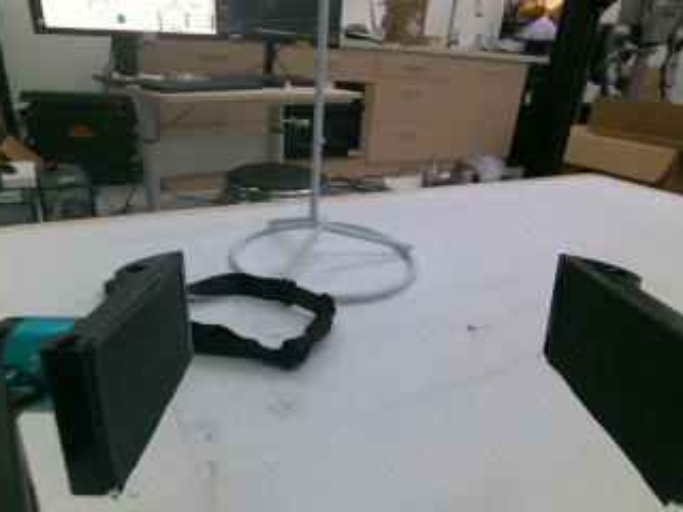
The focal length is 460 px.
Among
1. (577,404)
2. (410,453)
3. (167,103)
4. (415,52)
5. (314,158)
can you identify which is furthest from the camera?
(415,52)

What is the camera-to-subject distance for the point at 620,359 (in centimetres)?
8.0

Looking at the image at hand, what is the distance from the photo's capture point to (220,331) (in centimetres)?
22.8

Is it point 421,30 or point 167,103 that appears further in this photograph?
point 421,30

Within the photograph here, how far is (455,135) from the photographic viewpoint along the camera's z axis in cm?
332.5

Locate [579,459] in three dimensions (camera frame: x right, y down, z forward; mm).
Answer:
(96, 82, 190)

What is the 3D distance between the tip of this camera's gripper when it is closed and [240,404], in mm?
116

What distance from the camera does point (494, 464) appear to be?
0.184 m

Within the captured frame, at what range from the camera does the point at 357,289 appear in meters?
0.310

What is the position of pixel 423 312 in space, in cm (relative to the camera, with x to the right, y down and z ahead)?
(5.0, 3.5, 28.9)

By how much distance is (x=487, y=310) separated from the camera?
29.7 cm

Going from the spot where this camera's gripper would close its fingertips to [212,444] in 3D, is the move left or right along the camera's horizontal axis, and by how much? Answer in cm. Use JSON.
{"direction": "left", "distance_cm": 5.6}

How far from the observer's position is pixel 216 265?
0.325 m

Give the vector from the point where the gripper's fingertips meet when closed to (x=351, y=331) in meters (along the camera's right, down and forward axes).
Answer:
(0.000, 0.035, 0.148)

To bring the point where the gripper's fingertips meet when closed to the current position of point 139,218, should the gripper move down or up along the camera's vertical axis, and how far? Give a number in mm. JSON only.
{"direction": "up", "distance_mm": 40}

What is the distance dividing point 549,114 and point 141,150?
56.09 inches

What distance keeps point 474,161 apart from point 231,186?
166.4 centimetres

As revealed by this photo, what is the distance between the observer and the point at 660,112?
6.625ft

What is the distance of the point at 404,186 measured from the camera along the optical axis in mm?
2862

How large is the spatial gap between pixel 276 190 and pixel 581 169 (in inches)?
55.56

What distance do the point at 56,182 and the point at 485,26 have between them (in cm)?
317.3

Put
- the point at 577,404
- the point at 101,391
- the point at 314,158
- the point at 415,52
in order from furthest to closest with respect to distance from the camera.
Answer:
the point at 415,52
the point at 314,158
the point at 577,404
the point at 101,391

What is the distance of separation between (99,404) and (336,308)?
0.225 m

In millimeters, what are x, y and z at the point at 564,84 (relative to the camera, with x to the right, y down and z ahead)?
(681, -525, 1437)

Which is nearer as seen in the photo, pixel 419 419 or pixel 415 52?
pixel 419 419

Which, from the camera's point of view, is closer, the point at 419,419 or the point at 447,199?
the point at 419,419

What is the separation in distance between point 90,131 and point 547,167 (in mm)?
2190
